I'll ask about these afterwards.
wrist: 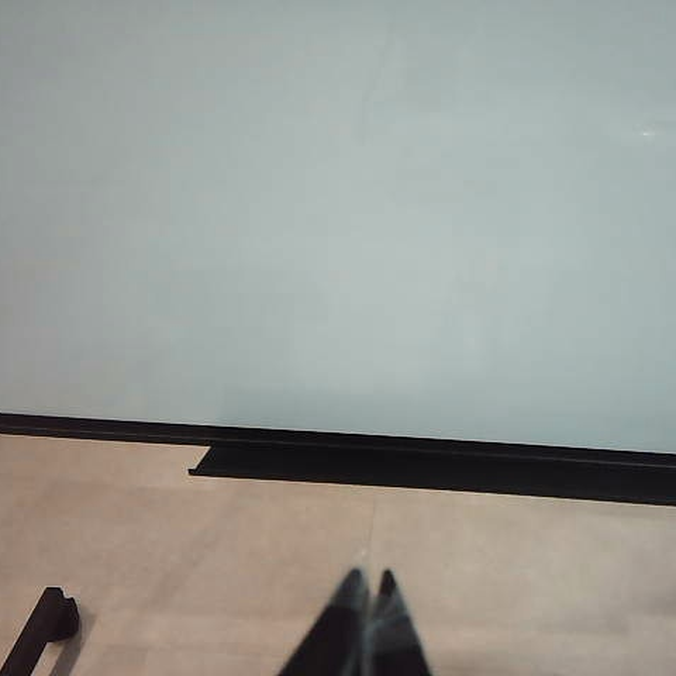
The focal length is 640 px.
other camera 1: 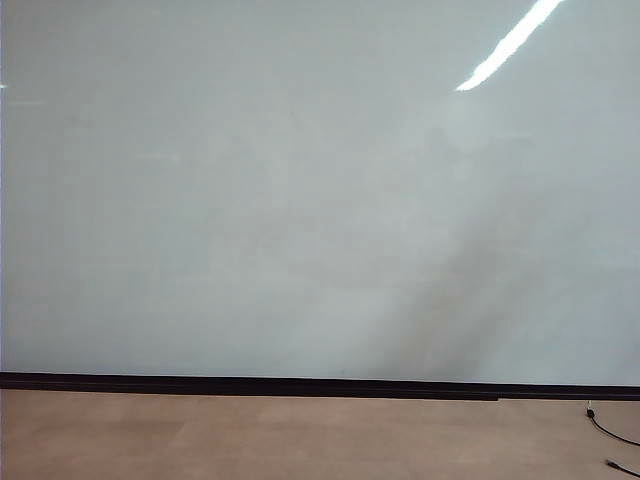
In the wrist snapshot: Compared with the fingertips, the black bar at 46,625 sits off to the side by 23.5 cm to the left.
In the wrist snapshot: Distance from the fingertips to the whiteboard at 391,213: 42.6 cm.
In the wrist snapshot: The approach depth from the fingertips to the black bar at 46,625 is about 19.8 cm.
